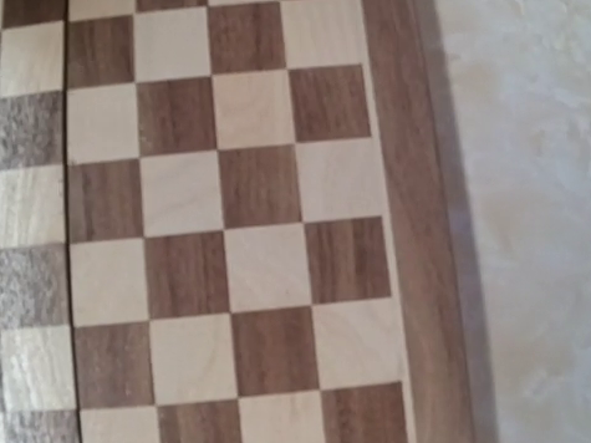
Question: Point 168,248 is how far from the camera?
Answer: 0.231 m.

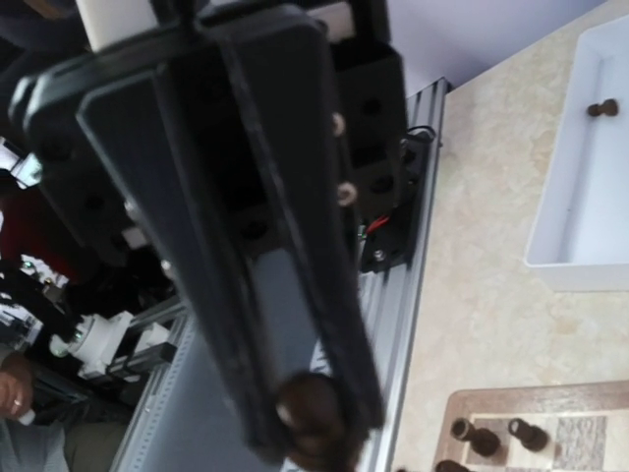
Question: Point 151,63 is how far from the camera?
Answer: 0.103 m.

